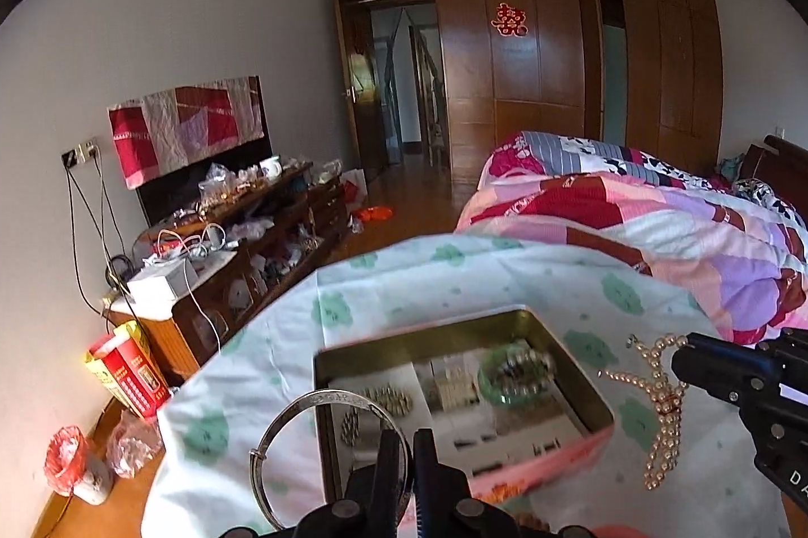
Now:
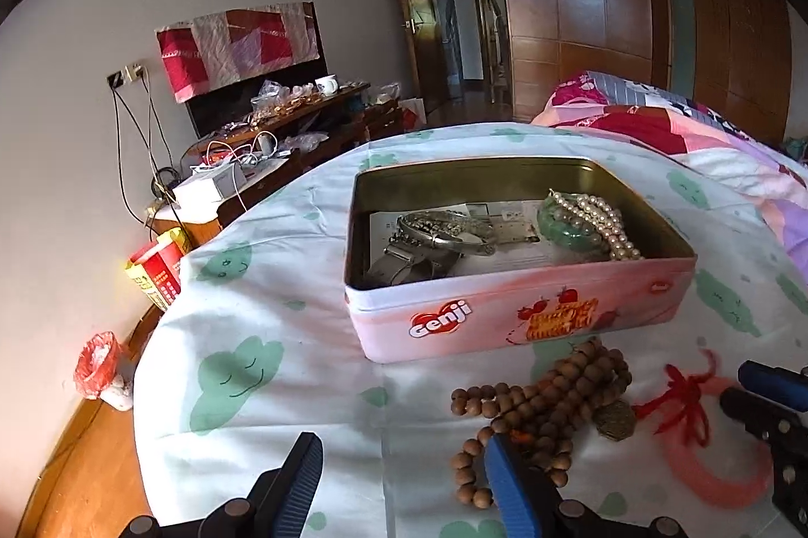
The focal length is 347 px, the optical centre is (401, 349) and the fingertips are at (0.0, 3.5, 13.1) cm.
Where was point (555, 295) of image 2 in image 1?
[489, 487]
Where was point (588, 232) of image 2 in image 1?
[522, 393]
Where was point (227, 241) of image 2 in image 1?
[201, 404]
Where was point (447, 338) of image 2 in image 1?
[407, 524]
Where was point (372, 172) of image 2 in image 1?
[328, 349]
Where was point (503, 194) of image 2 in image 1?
[446, 348]
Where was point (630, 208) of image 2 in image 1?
[561, 358]
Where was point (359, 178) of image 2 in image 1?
[317, 356]
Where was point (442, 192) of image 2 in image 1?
[391, 354]
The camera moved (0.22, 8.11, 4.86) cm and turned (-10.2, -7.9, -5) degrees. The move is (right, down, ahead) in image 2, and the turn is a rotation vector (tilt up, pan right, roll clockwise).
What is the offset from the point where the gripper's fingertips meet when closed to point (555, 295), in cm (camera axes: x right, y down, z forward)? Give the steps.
Match in image 1: (489, 487)
Lens distortion: too large to triangulate
Estimated depth ≈ 15.2 cm
Right of the camera ≈ 7.3 cm
Down from the camera ≈ -2.6 cm
From the fingertips = (right, down, depth) − fingertips = (7.3, -2.6, 15.2) − (0.0, 3.5, 13.1) = (7.3, -6.1, 2.1) cm
Is that point where the fingertips would close? no
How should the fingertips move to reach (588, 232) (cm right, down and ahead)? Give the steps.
Match in image 1: (522, 393)
Lens distortion: too large to triangulate
Estimated depth ≈ 19.9 cm
Right of the camera ≈ 12.5 cm
Down from the camera ≈ -7.9 cm
From the fingertips = (right, down, depth) − fingertips = (12.5, -7.9, 19.9) − (0.0, 3.5, 13.1) = (12.5, -11.4, 6.8) cm
Is that point where the fingertips would close? no
